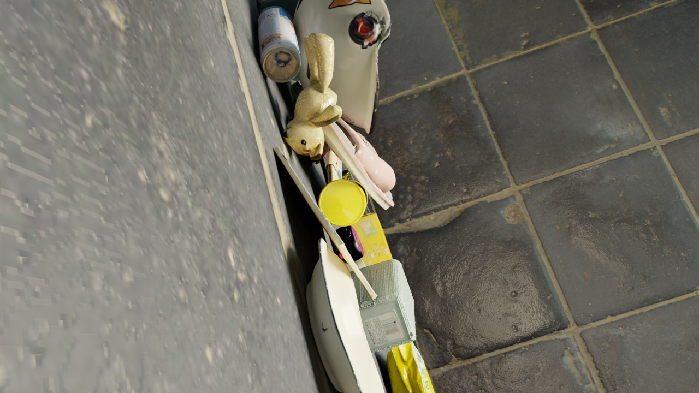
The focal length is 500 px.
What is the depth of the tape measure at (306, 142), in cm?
73.5
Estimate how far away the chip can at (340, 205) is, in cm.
84.9
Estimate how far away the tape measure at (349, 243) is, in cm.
77.8
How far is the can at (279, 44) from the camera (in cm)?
69.5
